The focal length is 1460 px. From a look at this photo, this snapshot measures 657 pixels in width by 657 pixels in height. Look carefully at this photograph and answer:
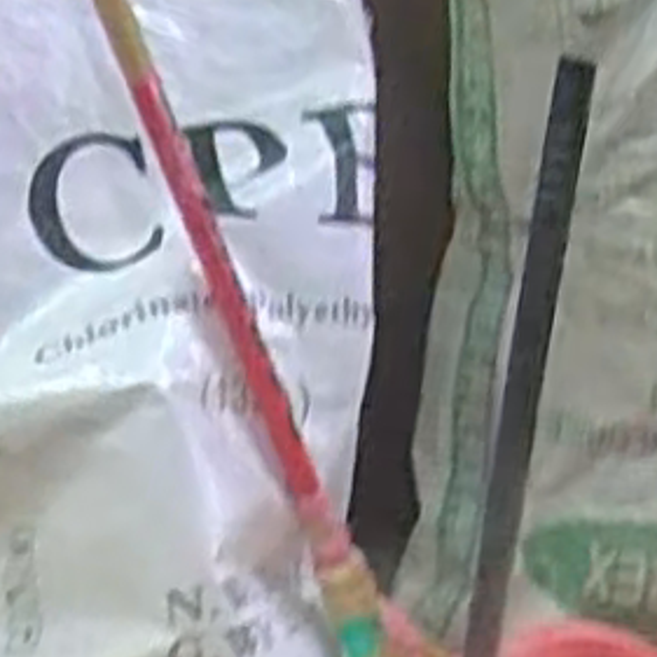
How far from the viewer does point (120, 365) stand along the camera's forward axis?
1041 mm

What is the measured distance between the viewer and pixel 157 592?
40.12 inches

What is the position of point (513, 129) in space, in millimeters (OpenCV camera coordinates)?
(169, -182, 1324)

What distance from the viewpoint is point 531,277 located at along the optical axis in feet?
4.249

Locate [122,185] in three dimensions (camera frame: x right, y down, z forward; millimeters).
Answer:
(-156, -108, 1109)

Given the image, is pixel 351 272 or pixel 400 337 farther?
pixel 400 337

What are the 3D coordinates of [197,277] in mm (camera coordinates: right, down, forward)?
(-97, -38, 1086)

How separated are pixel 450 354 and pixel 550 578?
229 mm

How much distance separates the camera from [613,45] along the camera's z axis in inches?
52.06

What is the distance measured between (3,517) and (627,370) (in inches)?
22.12

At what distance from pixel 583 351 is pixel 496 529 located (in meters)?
0.222

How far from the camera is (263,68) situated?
3.951 ft

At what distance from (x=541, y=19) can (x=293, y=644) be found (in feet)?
1.868

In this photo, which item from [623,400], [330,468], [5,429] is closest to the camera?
[5,429]

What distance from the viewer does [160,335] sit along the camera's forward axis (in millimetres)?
1062

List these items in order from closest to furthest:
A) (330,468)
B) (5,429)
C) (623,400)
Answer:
(5,429), (330,468), (623,400)

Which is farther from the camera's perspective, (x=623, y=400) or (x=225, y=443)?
(x=623, y=400)

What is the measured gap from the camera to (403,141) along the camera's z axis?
4.323 feet

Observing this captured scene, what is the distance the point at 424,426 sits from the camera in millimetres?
1413

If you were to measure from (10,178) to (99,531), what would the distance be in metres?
0.272

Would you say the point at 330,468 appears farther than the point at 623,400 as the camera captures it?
No

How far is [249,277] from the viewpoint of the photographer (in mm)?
1124

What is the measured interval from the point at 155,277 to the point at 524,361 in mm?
400
